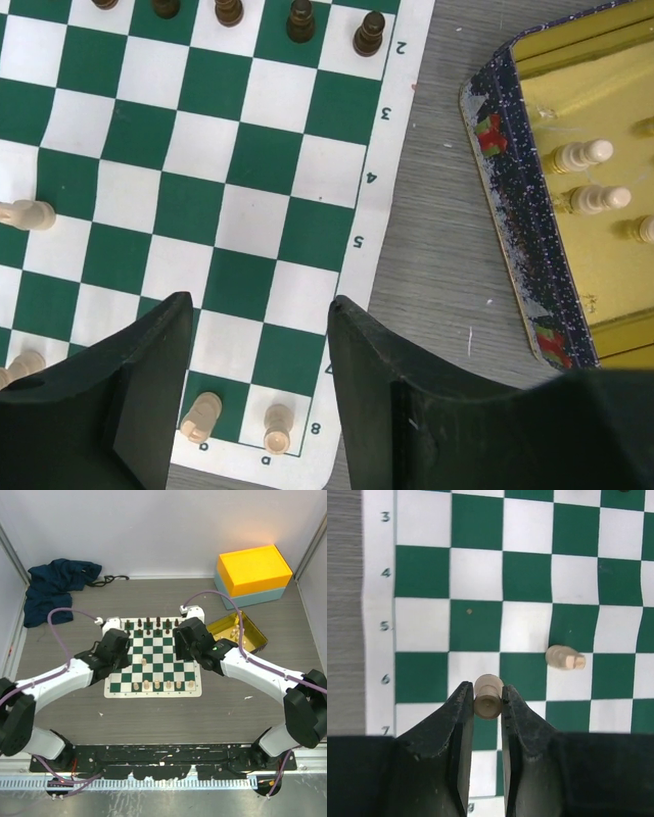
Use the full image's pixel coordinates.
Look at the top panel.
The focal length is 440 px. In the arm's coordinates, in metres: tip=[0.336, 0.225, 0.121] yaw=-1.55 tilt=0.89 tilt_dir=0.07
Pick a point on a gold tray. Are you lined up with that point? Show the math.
Gold tray: at (615, 277)
Where the gripper would land if it went straight down: (272, 284)
Error right in the picture: about 0.187 m
Error up in the picture: about 0.004 m
Picture right, in the arm's axes = (cos(yaw), sin(yaw)) = (cos(-1.55), sin(-1.55)) = (0.021, -1.000)
Picture up, in the arm's axes = (-sin(yaw), cos(yaw)) = (1.000, 0.021)
Move = error right * picture right + error up * picture up = 0.187 * (0.021, -1.000) + 0.004 * (1.000, 0.021) = (0.008, -0.187) m
Goal = tip + move = (0.336, 0.225) + (0.008, -0.187) = (0.344, 0.038) m
Distance to move = sqrt(0.008^2 + (-0.187)^2) = 0.187 m
Lined up (within 0.02 m)? 0.187 >= 0.02, so no
